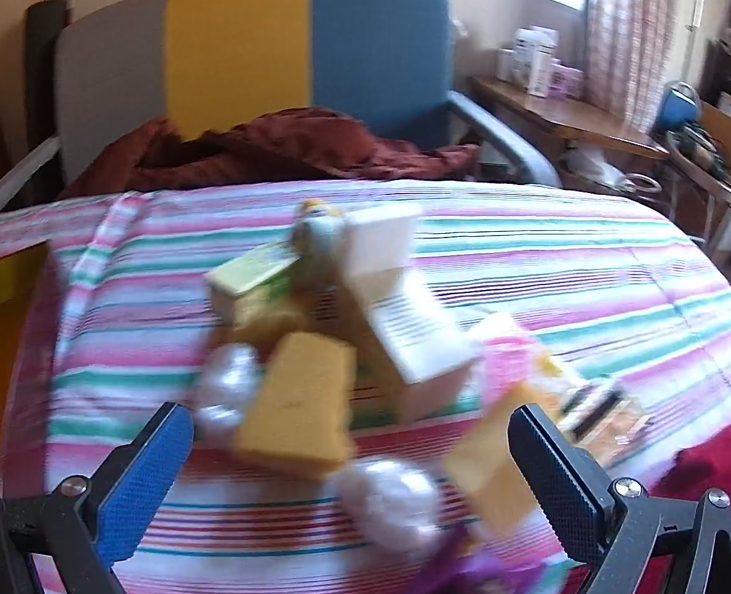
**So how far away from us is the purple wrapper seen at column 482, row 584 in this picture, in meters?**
0.138 m

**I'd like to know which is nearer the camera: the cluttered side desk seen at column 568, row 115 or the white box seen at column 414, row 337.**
the white box

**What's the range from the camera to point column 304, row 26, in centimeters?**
75.8 cm

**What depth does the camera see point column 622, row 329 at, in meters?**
0.323 m

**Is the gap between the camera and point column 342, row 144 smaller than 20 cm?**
nope

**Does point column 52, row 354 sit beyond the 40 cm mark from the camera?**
nope

